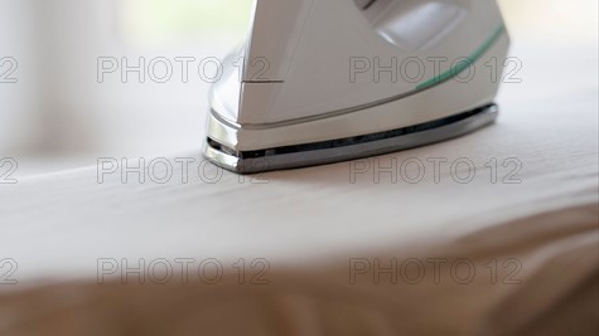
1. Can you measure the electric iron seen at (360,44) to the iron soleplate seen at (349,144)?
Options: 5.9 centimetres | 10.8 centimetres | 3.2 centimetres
5.9 centimetres
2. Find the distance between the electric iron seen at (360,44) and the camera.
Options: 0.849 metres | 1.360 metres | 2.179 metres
0.849 metres
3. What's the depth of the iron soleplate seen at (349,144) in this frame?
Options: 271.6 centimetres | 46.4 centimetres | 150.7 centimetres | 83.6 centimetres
83.6 centimetres
